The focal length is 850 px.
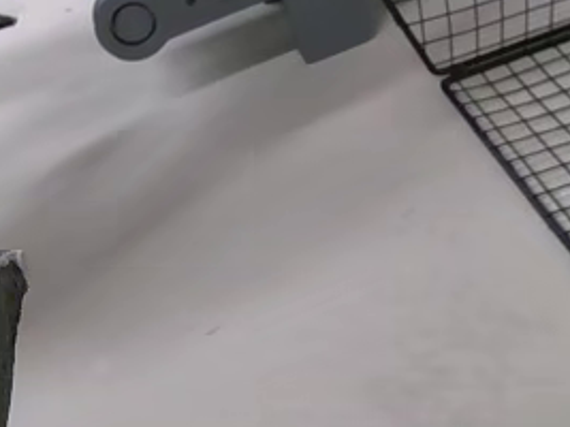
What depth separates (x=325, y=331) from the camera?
304 mm

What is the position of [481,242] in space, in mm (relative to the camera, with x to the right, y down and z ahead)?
(72, 11, 314)

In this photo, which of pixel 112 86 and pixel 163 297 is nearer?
pixel 163 297

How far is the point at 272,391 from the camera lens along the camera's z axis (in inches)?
11.41

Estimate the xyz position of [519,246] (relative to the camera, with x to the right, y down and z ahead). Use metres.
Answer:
(0.084, 0.012, 0.306)

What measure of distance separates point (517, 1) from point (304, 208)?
0.558ft

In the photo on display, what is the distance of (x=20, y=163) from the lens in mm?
469

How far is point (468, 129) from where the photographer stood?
14.69 inches

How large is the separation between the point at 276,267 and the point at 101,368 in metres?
0.079

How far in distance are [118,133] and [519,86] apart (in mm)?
213

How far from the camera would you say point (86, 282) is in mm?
367

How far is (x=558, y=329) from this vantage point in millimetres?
273

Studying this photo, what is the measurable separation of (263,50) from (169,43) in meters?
0.076

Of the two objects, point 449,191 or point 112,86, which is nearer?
point 449,191

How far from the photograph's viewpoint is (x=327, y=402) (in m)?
0.279

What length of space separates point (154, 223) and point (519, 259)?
0.549 ft

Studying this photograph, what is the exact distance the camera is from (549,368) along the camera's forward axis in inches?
10.33

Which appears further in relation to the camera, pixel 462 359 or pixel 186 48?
pixel 186 48

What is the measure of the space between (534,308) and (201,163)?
0.621 feet

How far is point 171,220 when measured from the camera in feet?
1.262

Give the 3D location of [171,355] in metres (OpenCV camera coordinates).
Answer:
(-0.043, 0.054, 0.317)
